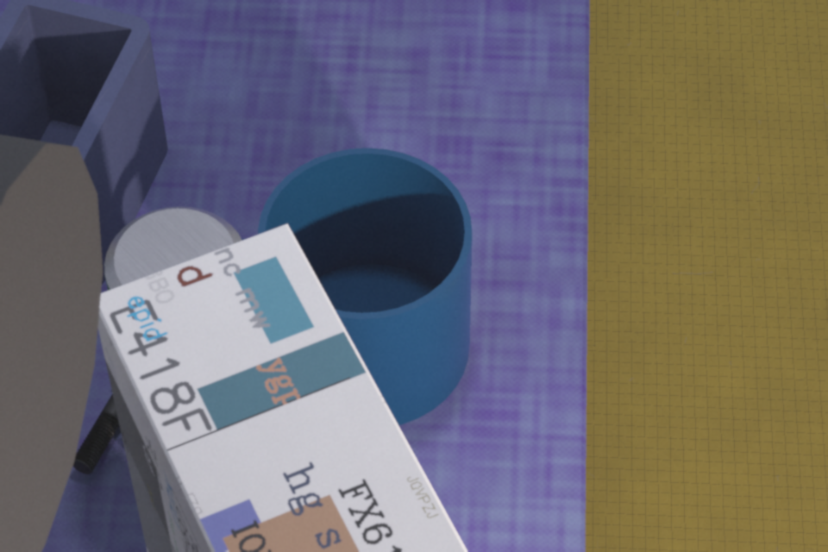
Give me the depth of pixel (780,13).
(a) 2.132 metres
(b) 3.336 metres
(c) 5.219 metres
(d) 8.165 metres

(a) 2.132 metres

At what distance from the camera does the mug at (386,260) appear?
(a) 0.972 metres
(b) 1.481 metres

(a) 0.972 metres

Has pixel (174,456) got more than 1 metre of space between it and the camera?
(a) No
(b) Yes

(a) No

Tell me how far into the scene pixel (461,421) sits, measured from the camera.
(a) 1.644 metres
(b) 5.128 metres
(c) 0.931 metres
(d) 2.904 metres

(c) 0.931 metres

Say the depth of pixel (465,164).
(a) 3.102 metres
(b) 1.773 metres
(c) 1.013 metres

(c) 1.013 metres

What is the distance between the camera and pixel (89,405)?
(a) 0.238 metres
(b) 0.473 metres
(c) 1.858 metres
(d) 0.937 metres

(d) 0.937 metres

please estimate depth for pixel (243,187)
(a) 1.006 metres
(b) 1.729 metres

(a) 1.006 metres

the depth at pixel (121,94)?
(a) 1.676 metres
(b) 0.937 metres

(b) 0.937 metres

